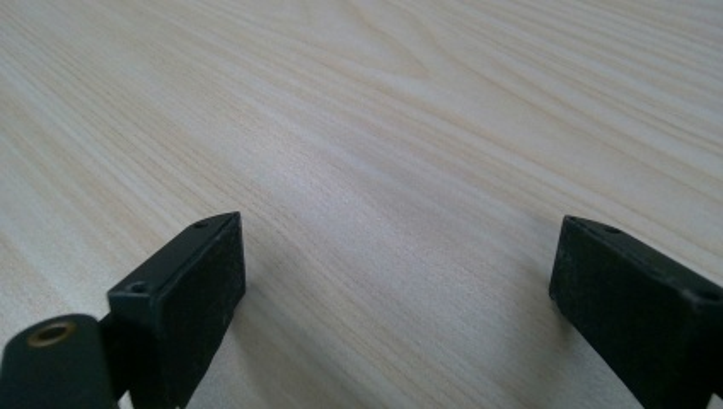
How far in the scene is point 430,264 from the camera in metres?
0.105

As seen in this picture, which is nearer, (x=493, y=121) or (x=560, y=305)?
(x=560, y=305)

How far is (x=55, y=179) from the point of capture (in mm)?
117

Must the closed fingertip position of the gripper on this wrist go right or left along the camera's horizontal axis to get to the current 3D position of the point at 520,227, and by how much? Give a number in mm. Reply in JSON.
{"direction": "right", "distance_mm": 39}

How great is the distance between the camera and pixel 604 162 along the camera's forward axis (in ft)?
0.400

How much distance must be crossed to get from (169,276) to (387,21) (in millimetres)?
136

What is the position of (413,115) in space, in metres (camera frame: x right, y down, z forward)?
(0.019, -0.031, 0.131)

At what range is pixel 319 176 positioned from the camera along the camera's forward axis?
0.389ft

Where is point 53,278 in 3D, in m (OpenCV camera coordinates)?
(-0.085, 0.021, 0.102)

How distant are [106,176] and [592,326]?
0.139 metres

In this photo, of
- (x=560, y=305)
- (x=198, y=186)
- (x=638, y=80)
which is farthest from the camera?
(x=638, y=80)

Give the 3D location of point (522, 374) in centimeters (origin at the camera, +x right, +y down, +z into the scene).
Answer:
(4.0, 4.2, 9.2)

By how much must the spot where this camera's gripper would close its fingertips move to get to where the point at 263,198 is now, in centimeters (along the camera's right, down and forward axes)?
(-3.9, -0.8, 0.2)

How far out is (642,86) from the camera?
0.138 m

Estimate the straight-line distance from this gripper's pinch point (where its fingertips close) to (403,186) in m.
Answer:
0.014

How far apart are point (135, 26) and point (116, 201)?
0.283 feet

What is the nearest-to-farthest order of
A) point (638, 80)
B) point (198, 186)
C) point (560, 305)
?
1. point (560, 305)
2. point (198, 186)
3. point (638, 80)

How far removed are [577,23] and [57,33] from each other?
21.6cm

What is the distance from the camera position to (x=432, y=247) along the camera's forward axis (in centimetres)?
10.7

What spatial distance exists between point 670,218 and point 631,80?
2.30 inches

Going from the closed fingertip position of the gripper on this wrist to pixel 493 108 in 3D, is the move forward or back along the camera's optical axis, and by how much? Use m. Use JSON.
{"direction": "forward", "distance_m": 0.020}

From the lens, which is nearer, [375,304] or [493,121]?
[375,304]

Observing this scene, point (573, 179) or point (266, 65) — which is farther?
point (266, 65)

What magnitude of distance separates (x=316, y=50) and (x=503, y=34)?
7.7 centimetres

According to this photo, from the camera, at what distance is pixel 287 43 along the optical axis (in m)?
0.148

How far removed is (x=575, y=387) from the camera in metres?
0.090

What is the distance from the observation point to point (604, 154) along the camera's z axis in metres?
0.124
